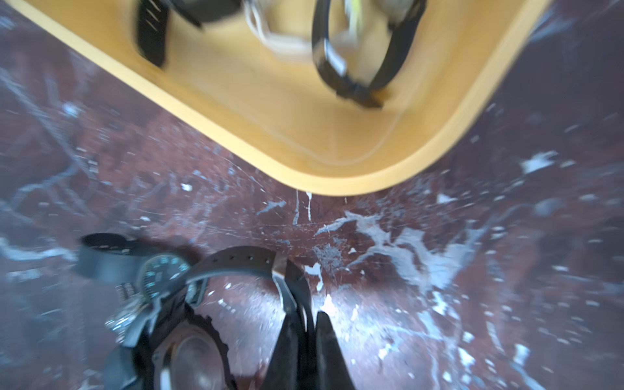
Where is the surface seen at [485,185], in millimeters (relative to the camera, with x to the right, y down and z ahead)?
(104, -6, 126)

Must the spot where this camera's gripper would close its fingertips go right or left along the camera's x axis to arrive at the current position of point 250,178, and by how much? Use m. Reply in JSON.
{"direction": "left", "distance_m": 0.039}

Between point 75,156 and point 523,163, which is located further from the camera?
point 75,156

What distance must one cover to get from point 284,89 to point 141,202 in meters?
0.134

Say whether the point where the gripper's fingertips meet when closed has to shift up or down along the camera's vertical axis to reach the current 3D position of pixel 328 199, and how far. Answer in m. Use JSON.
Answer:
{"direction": "up", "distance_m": 0.049}

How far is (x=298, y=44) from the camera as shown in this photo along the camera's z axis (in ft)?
0.438

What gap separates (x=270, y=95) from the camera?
0.477 feet

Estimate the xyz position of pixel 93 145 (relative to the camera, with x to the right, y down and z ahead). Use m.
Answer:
(-0.170, -0.038, 0.177)

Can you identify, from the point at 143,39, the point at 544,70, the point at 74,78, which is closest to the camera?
the point at 544,70

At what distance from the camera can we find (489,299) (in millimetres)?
126

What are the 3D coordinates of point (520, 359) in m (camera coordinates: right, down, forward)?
(0.122, 0.086, 0.123)

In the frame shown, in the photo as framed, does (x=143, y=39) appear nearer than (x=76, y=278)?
Yes

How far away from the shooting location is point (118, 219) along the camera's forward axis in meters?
0.172

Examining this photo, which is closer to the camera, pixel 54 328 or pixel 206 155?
pixel 206 155

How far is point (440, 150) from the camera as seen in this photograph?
7.0 centimetres

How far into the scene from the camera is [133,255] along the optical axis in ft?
0.485

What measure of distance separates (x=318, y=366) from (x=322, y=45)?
0.395 feet

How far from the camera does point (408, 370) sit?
13.4cm

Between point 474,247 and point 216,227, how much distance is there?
16.5cm

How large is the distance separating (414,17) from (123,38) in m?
0.190

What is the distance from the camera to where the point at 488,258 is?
0.126 meters

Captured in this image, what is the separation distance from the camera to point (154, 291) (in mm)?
152

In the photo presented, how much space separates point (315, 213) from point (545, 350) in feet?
0.478

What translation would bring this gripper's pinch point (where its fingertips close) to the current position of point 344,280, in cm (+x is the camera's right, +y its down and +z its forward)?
(2.5, 0.0, 4.6)

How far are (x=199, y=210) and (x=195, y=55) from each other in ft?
0.335

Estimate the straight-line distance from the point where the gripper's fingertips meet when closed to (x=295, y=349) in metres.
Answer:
0.024

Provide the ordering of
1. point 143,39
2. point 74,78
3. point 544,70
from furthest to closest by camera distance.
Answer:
point 74,78 > point 143,39 > point 544,70
